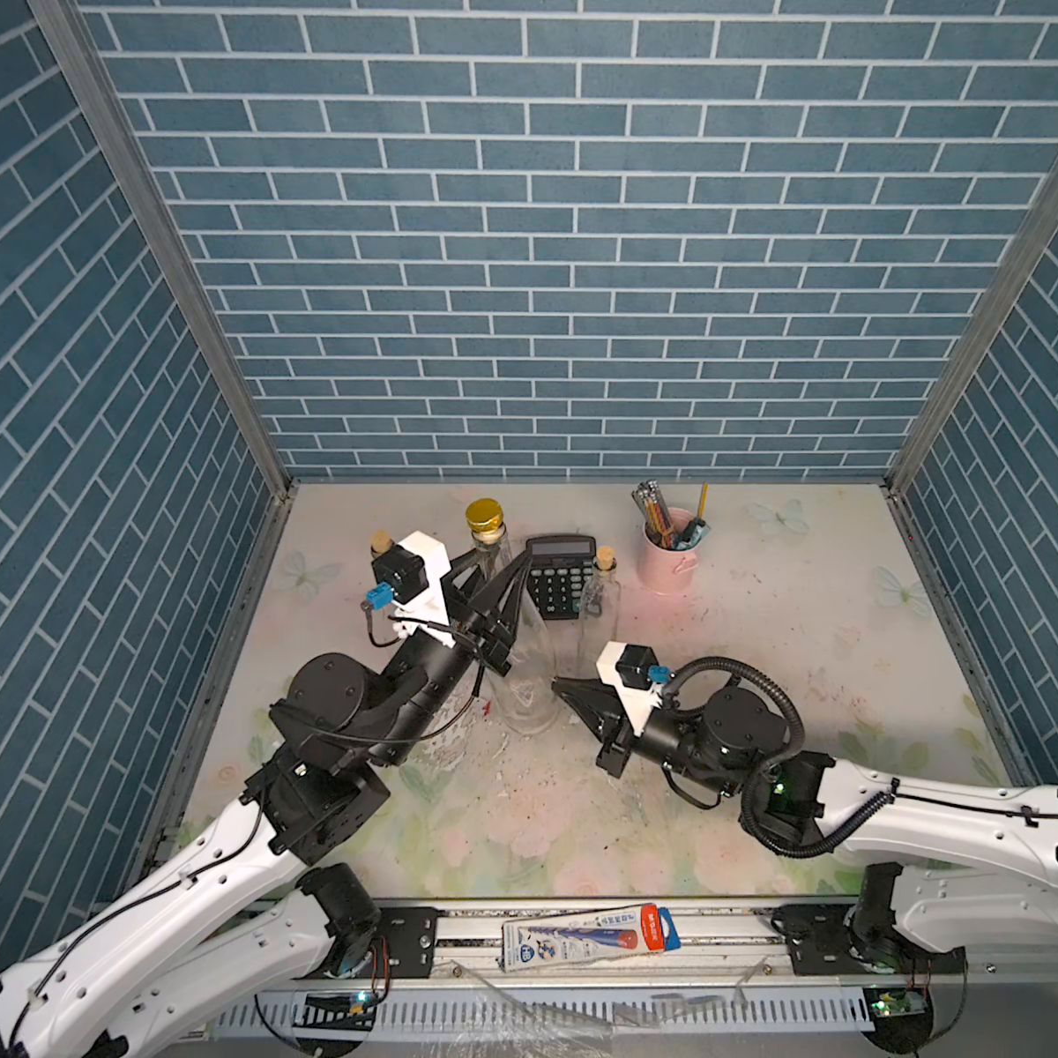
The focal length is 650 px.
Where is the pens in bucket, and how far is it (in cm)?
(647, 495), 97.0 cm
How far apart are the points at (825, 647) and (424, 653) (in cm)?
71.6
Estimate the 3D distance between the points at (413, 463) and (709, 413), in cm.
56.3
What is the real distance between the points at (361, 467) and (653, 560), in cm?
61.3
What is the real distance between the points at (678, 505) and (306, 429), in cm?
68.3
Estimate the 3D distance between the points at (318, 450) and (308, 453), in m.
0.02
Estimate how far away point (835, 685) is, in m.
0.97
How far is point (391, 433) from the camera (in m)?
1.19
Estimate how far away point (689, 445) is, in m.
1.21
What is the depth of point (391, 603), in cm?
47.8
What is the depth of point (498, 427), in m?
1.17
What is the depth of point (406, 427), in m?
1.18
